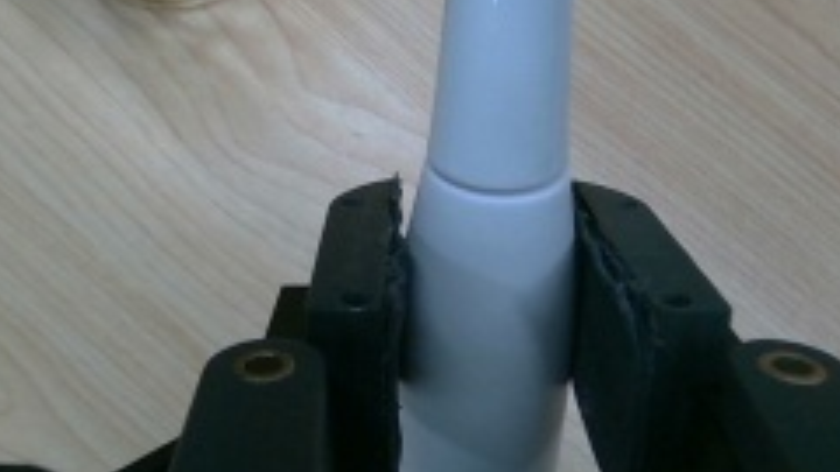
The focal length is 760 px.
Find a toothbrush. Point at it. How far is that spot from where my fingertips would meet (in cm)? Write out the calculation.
Where the fingertips would meet: pixel (475, 239), depth ≈ 11.2 cm
Toothbrush: pixel (491, 232), depth ≈ 8.6 cm
Forward = object depth − fingertip depth = 8.6 − 11.2 = -2.6 cm
Right of the fingertips ≈ 0.0 cm
Down from the fingertips ≈ -0.2 cm
Distance = √(forward² + right² + down²) = √((-2.6)² + 0.0² + (-0.2)²) = 2.6 cm
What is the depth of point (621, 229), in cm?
8.9
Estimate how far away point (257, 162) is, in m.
0.214
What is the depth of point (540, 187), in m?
0.086
